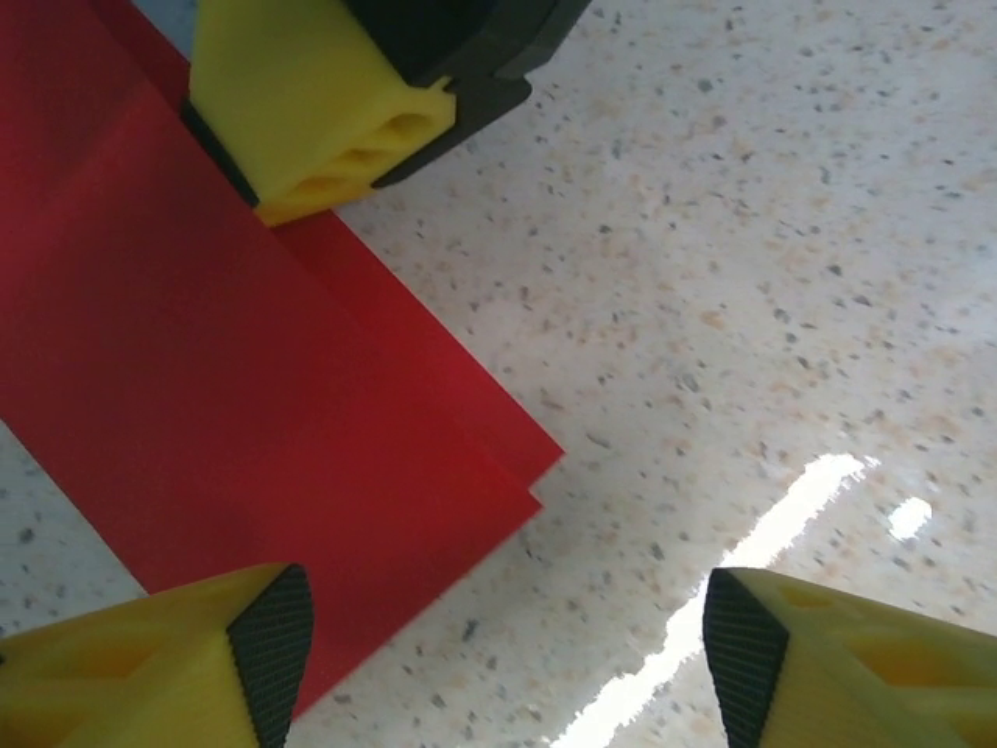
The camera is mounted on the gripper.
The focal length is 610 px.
| remaining stroke from fingertips to the red paper at pixel 215,409 | 43 millimetres |
| the red paper at pixel 215,409 vertical offset from gripper line, tool frame | up: 7 millimetres |
| the red paper at pixel 215,409 left/right of gripper | left |
